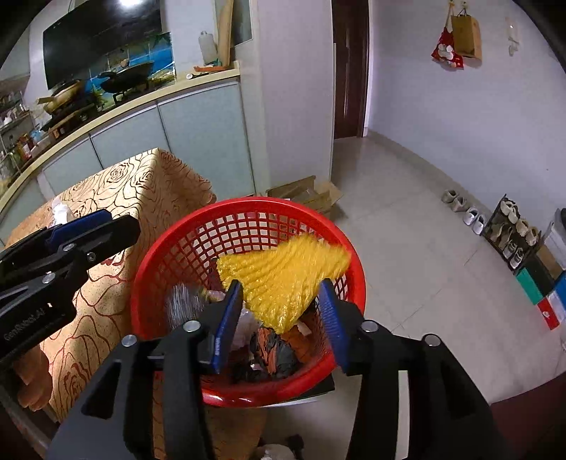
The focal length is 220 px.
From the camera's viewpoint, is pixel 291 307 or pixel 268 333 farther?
pixel 268 333

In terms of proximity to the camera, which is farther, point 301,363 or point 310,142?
point 310,142

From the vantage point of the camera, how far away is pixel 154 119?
29.52 inches

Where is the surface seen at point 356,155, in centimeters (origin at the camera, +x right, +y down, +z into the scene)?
(64.4, -65.4, 170.3)

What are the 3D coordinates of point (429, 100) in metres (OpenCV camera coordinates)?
(1.166, -1.033, 1.172)

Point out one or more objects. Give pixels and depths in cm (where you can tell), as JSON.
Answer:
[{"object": "yellow foam net", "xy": [283, 279]}, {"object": "scrubber", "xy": [184, 304], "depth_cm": 19.2}]

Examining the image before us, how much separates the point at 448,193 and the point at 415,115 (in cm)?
72.8

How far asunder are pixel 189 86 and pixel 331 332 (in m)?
1.022

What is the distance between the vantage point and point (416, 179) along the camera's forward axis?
143.5 cm

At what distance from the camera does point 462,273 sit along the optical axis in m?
0.850

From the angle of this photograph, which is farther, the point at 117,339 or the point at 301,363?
the point at 301,363

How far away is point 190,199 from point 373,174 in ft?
4.514

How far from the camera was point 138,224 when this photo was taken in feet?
0.368

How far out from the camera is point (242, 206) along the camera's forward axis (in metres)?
0.244

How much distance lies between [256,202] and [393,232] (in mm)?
1068

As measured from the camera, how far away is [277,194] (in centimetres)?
98.3

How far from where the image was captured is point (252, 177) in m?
1.205

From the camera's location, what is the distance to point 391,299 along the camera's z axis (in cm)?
83.0
